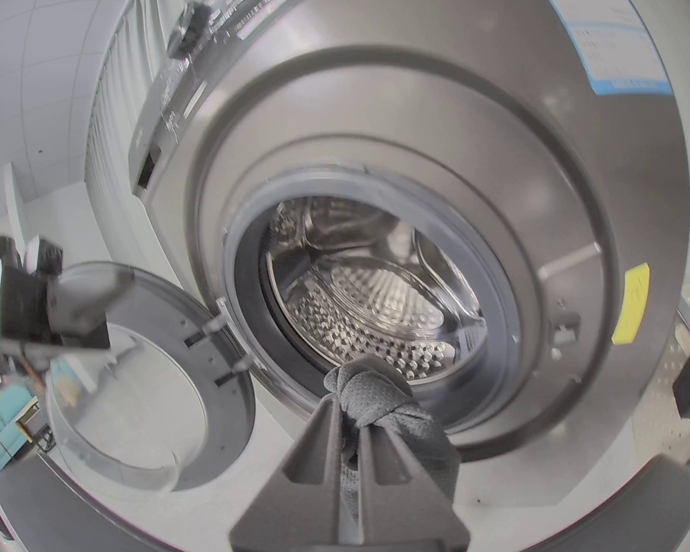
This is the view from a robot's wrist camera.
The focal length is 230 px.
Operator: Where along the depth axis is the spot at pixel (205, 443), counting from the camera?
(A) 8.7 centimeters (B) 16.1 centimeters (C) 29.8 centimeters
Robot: C
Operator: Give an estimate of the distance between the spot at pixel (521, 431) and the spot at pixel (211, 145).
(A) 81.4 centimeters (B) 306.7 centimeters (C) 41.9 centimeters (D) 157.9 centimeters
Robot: C
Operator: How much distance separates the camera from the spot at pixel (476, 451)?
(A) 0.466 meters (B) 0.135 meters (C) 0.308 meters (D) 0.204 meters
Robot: D
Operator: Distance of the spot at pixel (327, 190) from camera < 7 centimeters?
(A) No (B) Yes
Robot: A
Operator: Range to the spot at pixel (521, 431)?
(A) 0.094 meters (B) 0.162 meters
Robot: B
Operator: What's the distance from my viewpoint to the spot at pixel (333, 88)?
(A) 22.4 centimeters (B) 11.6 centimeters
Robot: B
